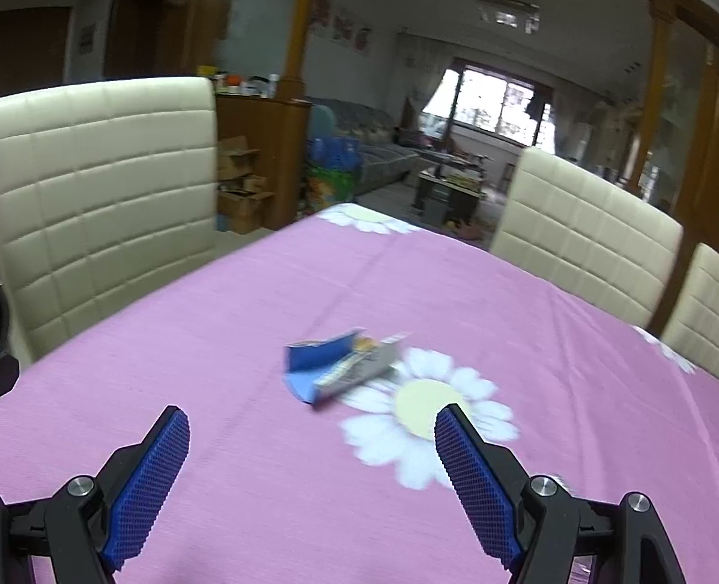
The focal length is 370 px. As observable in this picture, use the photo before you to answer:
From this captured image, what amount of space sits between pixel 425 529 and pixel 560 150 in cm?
580.9

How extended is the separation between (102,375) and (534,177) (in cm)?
74.6

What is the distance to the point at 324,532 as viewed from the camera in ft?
0.526

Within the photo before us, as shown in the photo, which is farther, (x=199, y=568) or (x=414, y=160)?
(x=414, y=160)

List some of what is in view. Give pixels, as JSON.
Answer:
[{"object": "torn blue packet", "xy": [333, 366]}]

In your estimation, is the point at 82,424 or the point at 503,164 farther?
the point at 503,164

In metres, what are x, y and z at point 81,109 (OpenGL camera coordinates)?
(-0.352, 0.254, -0.343)

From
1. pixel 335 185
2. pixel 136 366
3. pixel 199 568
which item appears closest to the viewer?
pixel 199 568

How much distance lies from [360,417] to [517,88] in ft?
19.435

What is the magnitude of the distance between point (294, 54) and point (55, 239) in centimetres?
210.6

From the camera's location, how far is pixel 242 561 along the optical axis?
135mm

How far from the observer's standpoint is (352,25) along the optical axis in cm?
368.7

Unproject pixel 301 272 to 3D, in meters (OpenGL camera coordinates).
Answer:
(-0.060, 0.020, -0.388)

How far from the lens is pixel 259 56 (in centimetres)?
238.4

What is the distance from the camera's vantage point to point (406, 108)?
5.341m

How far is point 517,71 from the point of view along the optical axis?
448.2 centimetres

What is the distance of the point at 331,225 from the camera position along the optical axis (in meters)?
0.527

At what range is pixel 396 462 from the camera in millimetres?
210
